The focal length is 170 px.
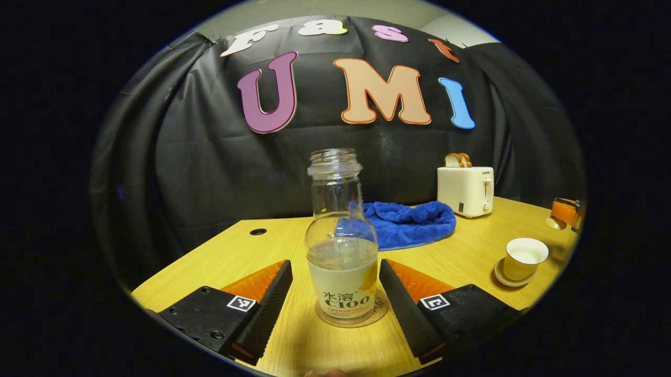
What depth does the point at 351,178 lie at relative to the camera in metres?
0.110

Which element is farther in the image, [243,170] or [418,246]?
[243,170]

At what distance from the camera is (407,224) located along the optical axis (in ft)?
1.132

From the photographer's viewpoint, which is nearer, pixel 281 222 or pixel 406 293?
pixel 406 293

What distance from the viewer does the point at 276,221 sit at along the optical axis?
531 millimetres

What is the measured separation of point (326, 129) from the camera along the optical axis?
478 millimetres

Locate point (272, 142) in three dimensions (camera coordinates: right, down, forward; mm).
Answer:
(-197, -179, 481)

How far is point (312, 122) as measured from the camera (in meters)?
0.467

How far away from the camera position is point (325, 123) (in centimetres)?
47.2

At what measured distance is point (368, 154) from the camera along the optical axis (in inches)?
19.96

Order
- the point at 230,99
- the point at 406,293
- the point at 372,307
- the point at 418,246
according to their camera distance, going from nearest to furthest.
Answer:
the point at 406,293
the point at 372,307
the point at 418,246
the point at 230,99

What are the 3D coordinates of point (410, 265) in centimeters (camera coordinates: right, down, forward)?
(11.5, 12.6, 21.8)

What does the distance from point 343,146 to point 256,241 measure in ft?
1.286

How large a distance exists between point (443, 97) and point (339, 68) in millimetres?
441

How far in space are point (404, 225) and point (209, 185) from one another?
0.633 m

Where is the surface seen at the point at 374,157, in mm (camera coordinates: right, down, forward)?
(123, -125, 511)

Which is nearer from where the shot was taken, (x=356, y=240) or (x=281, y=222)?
(x=356, y=240)

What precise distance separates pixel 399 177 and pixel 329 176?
1.563 ft

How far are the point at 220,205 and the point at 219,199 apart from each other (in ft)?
0.087

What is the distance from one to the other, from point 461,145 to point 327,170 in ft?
2.277

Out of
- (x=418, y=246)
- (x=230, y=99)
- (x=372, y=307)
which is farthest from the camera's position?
(x=230, y=99)

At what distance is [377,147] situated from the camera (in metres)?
0.503

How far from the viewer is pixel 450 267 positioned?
18.3 centimetres
